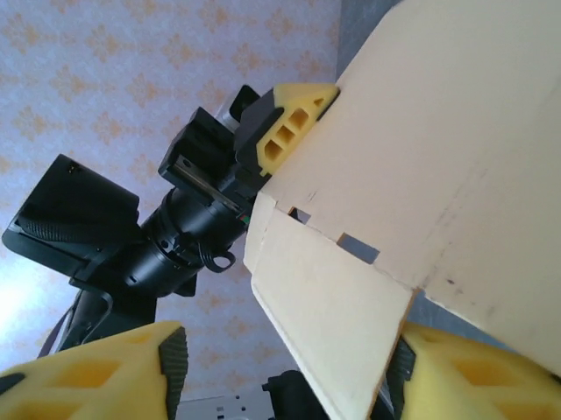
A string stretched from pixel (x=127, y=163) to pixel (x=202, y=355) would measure 44.3 centimetres.
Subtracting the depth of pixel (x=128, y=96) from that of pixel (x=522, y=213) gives -54.1 centimetres.
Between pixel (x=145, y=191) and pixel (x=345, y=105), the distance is 56.8 centimetres.
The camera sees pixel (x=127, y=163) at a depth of 63.5 centimetres.
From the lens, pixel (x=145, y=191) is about 65.5 centimetres away.
